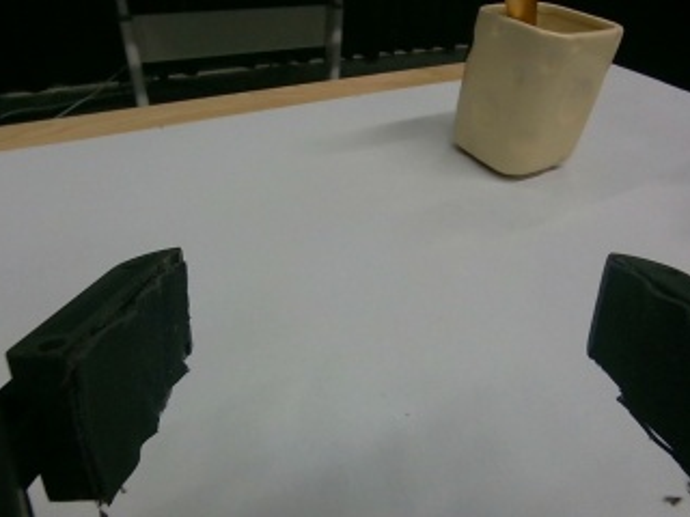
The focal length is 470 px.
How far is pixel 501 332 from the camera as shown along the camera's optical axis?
24.9 centimetres

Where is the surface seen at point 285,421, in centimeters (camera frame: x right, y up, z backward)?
(-2.5, -7.0, -20.1)

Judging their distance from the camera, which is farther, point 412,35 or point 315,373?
point 412,35

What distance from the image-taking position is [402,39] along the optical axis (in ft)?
8.346

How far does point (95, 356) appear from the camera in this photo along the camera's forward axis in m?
0.065

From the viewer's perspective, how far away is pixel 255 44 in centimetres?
171.7

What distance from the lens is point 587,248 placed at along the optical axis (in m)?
0.312

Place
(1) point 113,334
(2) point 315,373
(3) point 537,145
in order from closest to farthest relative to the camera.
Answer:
(1) point 113,334
(2) point 315,373
(3) point 537,145

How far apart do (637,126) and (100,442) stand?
0.559 meters

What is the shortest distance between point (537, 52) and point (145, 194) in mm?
283

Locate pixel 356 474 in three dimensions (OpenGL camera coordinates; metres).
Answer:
(0.005, -0.086, -0.185)

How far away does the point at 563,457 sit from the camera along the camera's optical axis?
0.196 meters

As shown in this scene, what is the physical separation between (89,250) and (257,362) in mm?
133

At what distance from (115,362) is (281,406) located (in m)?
0.146

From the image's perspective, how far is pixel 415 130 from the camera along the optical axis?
1.421 feet

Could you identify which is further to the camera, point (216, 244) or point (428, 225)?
point (428, 225)

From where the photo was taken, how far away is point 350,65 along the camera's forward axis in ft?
8.028
